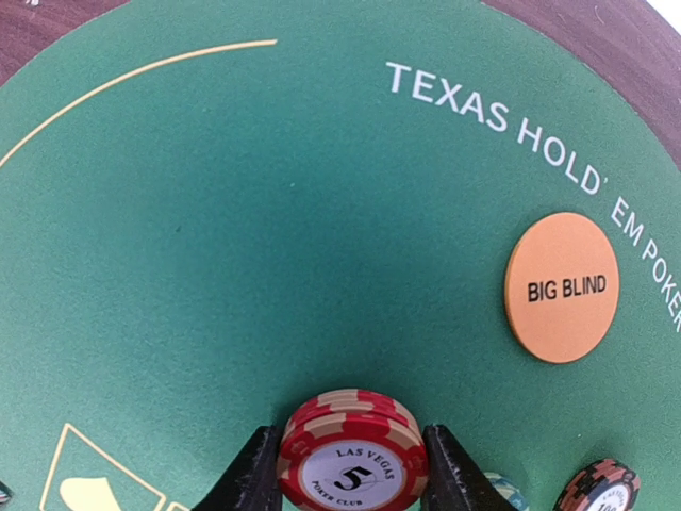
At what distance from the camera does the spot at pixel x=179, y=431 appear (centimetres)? roughly 9.2 cm
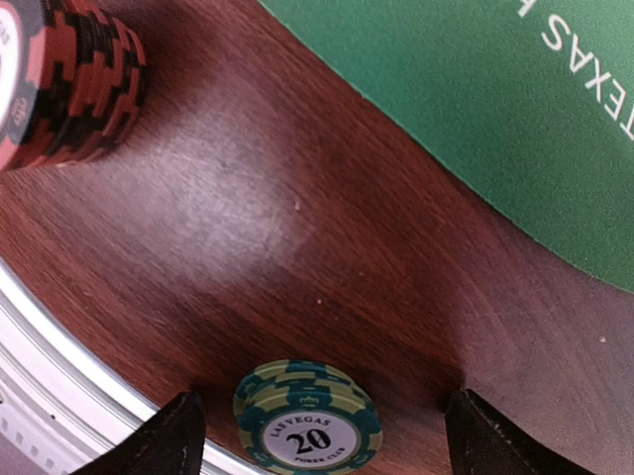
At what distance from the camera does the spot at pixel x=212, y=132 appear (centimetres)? roughly 7.1 cm
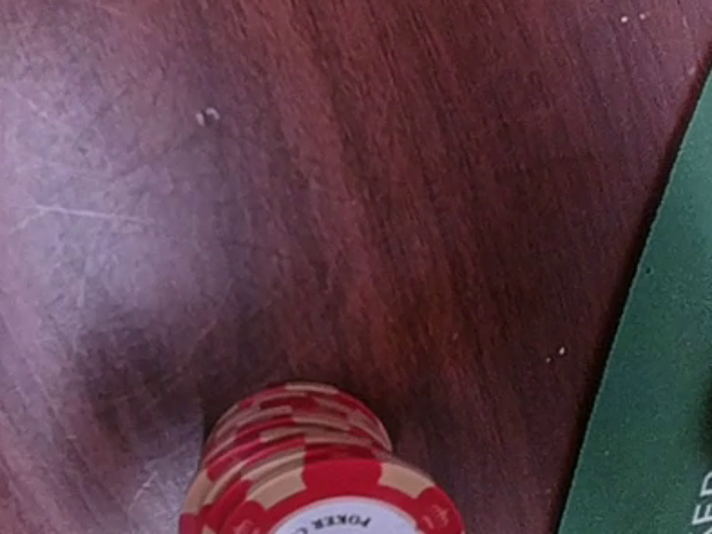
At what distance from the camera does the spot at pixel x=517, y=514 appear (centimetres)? roughly 13.2 cm
